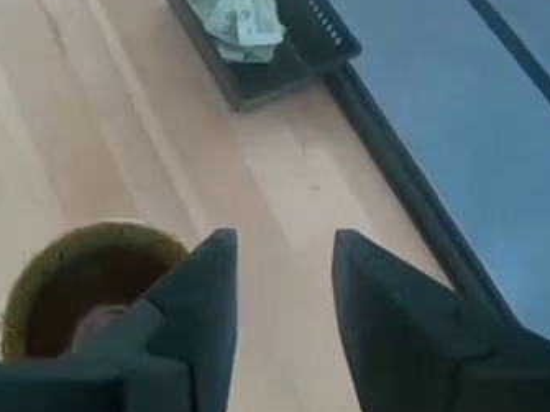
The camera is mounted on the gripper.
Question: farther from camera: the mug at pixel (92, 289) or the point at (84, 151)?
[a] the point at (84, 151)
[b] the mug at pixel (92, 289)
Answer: [a]

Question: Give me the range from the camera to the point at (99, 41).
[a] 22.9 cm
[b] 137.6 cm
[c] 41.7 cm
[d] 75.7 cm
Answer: [c]

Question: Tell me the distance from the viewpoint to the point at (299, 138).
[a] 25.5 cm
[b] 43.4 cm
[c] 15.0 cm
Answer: [b]

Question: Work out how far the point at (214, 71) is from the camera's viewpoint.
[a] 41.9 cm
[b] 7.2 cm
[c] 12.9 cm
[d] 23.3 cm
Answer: [a]

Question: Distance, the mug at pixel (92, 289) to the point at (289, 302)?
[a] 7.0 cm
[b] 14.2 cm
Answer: [b]

